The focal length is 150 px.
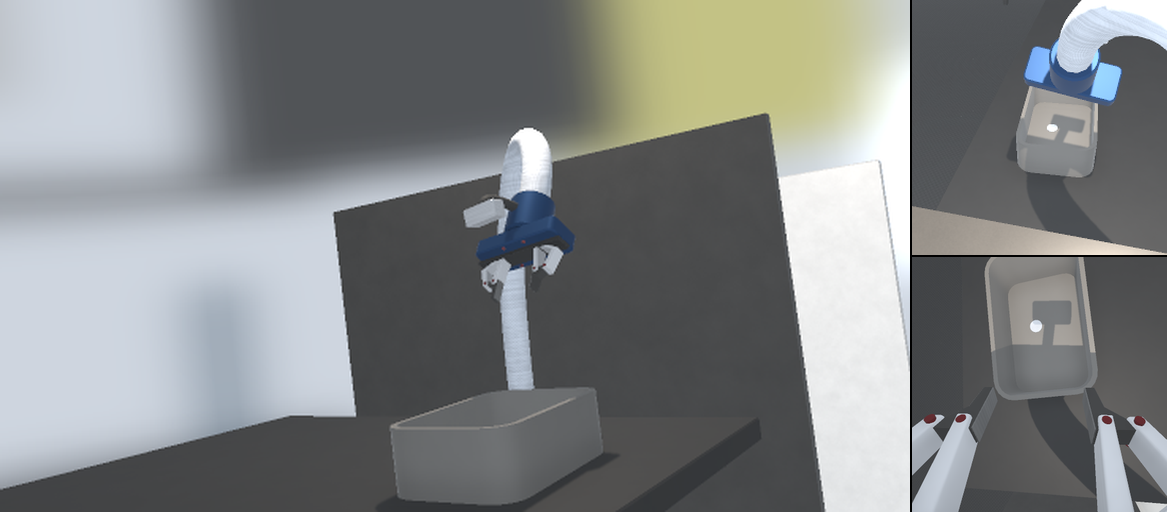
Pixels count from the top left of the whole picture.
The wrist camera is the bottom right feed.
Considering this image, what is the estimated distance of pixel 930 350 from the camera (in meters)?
1.443

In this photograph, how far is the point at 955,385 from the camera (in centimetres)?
138.8

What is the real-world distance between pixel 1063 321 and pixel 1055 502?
587 mm

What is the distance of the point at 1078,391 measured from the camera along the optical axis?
21.1 cm

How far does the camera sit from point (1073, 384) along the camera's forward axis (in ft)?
0.926

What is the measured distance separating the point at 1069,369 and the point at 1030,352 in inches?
3.32

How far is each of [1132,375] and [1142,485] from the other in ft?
0.632

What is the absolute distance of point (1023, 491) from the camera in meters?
0.314

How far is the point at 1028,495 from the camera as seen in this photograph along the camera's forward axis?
590 mm

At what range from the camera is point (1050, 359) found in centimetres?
29.1

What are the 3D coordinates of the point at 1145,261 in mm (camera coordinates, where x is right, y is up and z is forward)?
(195, 227, 248)

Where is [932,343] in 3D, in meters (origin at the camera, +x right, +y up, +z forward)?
(-0.967, 0.380, 1.437)

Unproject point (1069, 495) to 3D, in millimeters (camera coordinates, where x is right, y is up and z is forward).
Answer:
(57, -205, 292)

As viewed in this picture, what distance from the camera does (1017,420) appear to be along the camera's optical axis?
0.313 meters

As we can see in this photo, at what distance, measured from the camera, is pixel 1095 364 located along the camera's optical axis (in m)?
0.205
